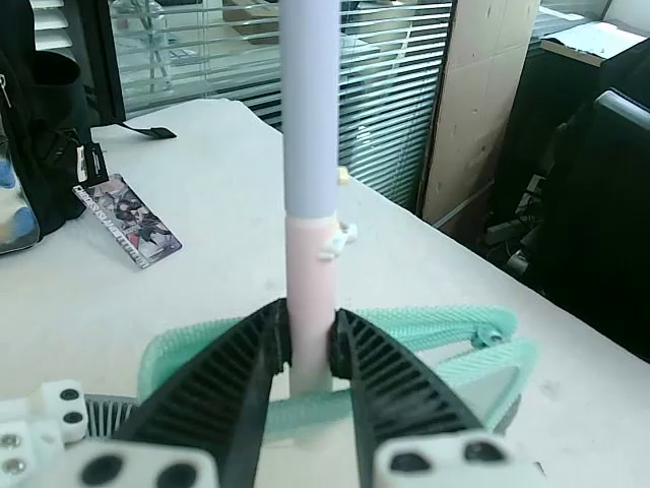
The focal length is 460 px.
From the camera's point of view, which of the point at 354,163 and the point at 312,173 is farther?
the point at 354,163

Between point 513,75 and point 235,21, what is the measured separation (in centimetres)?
87.8

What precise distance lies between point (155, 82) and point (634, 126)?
61.3 cm

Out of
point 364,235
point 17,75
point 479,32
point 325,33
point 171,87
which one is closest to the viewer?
point 325,33

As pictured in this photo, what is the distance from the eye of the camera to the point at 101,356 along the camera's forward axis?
353mm

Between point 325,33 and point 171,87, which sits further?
point 171,87

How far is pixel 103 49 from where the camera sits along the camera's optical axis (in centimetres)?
56.8

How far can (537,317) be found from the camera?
450 millimetres

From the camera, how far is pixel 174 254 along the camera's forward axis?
44.9 centimetres

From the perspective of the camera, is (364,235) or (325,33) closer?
(325,33)

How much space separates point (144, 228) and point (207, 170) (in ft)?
0.49

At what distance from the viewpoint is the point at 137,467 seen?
73 mm

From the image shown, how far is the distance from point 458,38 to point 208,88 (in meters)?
0.58

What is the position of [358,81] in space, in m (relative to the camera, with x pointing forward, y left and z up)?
(0.992, -0.048, 0.351)

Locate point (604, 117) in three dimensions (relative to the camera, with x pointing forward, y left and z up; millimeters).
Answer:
(410, -240, 113)

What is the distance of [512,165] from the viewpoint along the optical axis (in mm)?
1570

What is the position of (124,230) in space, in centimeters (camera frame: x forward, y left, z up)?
(43.0, 19.8, 1.3)

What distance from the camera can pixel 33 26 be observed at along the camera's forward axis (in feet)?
1.30

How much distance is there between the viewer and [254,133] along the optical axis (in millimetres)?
657

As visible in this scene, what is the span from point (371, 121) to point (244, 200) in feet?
2.10

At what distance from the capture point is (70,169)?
417 millimetres

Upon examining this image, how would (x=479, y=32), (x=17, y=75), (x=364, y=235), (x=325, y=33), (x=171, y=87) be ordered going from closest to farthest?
(x=325, y=33) → (x=17, y=75) → (x=364, y=235) → (x=171, y=87) → (x=479, y=32)

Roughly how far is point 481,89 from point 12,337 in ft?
3.84
